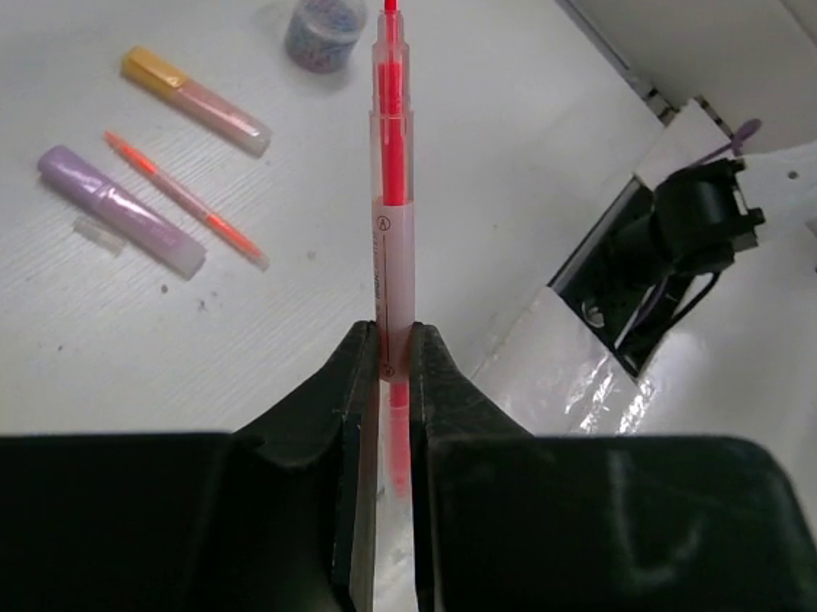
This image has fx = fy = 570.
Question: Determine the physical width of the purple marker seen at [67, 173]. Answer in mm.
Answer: 24 mm

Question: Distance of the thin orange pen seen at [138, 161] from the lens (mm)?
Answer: 403 mm

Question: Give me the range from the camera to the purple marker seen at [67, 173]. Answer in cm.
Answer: 36.8 cm

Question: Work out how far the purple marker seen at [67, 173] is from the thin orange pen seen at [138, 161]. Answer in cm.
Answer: 4.8 cm

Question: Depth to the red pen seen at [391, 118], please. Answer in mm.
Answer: 121 mm

